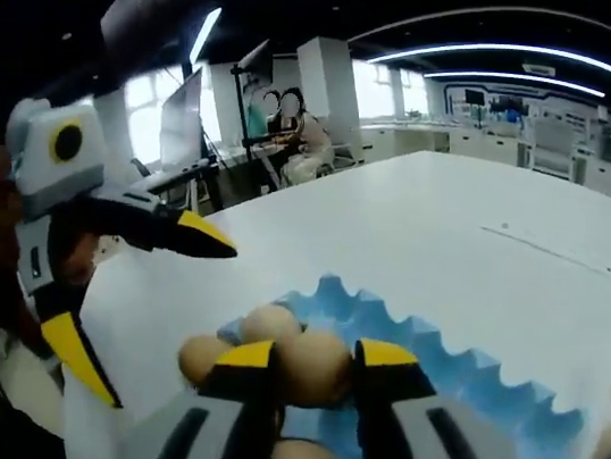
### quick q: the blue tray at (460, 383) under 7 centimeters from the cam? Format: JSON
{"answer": false}

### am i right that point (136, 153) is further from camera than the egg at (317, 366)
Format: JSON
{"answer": true}

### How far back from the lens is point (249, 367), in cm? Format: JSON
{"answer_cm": 7.7}

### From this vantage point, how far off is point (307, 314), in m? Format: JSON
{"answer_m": 0.174}

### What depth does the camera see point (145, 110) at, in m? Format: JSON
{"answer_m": 3.156}

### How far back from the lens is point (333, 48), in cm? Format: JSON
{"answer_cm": 345.1}

